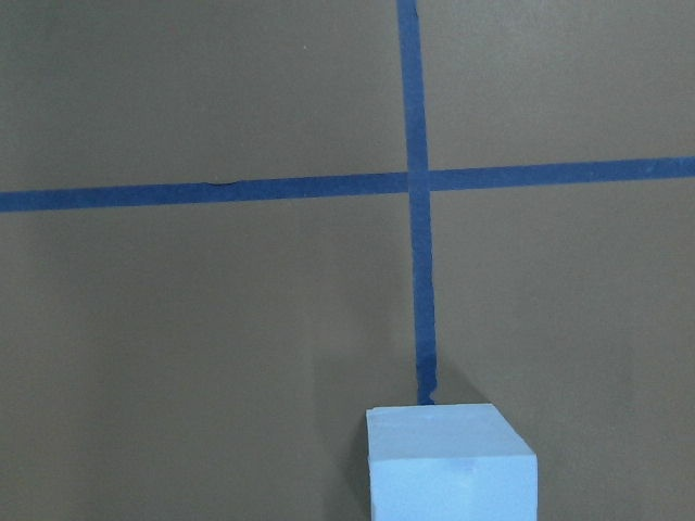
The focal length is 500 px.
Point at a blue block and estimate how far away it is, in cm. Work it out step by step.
Position in the image: (445, 461)
Opposite edges: (369, 462), (535, 462)
Size in the image = 535 - 369 = 166 px
Actual size ≈ 5.7 cm
Distance from the camera = focal length * actual size / size in the image = 500 * 5.7 / 166 = 17.2 cm
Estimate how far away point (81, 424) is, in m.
0.243
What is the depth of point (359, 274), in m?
0.240
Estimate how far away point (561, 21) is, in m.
0.235
